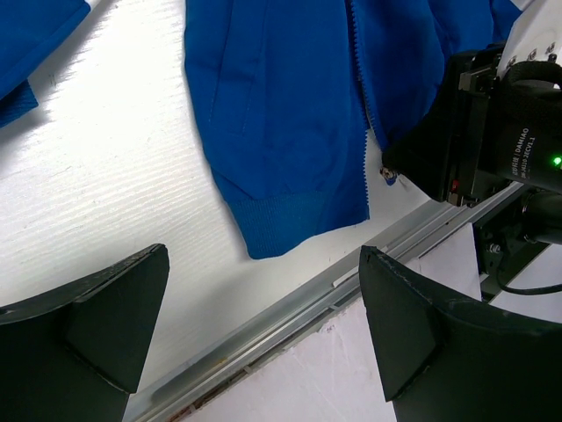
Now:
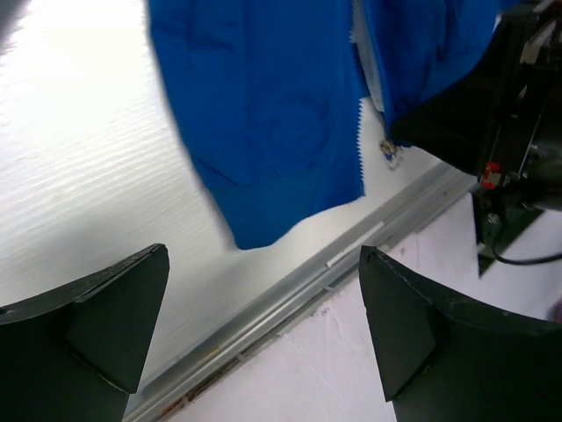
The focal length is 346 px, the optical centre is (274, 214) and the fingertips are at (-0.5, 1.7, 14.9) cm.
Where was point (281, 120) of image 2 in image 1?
[294, 144]
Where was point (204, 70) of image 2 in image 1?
[229, 99]
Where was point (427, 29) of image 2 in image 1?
[423, 70]
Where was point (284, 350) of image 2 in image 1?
[290, 364]
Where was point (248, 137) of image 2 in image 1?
[265, 157]
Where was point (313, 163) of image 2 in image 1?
[322, 183]
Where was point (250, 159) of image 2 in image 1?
[266, 176]
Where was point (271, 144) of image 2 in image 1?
[285, 164]
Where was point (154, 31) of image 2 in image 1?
[188, 65]
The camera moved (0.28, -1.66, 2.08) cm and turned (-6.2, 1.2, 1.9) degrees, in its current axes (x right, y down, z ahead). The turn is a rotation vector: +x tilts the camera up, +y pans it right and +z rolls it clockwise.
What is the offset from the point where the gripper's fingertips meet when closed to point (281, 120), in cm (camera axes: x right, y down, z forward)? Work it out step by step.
Match in image 1: (294, 144)
Lens distortion: small
Corrected for the turn = (294, 144) rotated by (6.2, -1.2, -1.9) degrees = (284, 104)
Parallax in y = 104 − 120 = -16 px
Pixels from centre = 104 − 214 = -110 px
Depth = (focal length × move down − pixels from centre × move ahead) ÷ parallax = (346 × (-1.66) − (-110) × 2.08) ÷ (-16) = (-574.36 − (-228.8)) ÷ (-16) = -345.56 ÷ (-16) = 21.6 cm
Right of the camera = (x − centre x) × depth ÷ focal length = (281 − 274) × 21.6 ÷ 346 = 0.4 cm
Down from the camera = (y − centre y) × depth ÷ focal length = (120 − 214) × 21.6 ÷ 346 = -5.9 cm
From the fingertips = (right, down, depth) − fingertips = (0.4, -5.9, 21.6) − (-0.5, 1.7, 14.9) = (0.9, -7.6, 6.7) cm
Would the fingertips close on that exact spot? no
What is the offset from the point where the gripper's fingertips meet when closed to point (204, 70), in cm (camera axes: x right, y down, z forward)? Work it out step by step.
Match in image 1: (229, 99)
Lens distortion: small
Corrected for the turn = (229, 99) rotated by (6.2, -1.2, -1.9) degrees = (215, 57)
Parallax in y = 57 − 70 = -13 px
Pixels from centre = 57 − 214 = -157 px
Depth = (focal length × move down − pixels from centre × move ahead) ÷ parallax = (346 × (-1.66) − (-157) × 2.08) ÷ (-13) = (-574.36 − (-326.56)) ÷ (-13) = -247.8 ÷ (-13) = 19.1 cm
Right of the camera = (x − centre x) × depth ÷ focal length = (204 − 274) × 19.1 ÷ 346 = -3.9 cm
Down from the camera = (y − centre y) × depth ÷ focal length = (70 − 214) × 19.1 ÷ 346 = -7.9 cm
From the fingertips = (right, down, depth) − fingertips = (-3.9, -7.9, 19.1) − (-0.5, 1.7, 14.9) = (-3.4, -9.6, 4.2) cm
Would the fingertips close on that exact spot? no
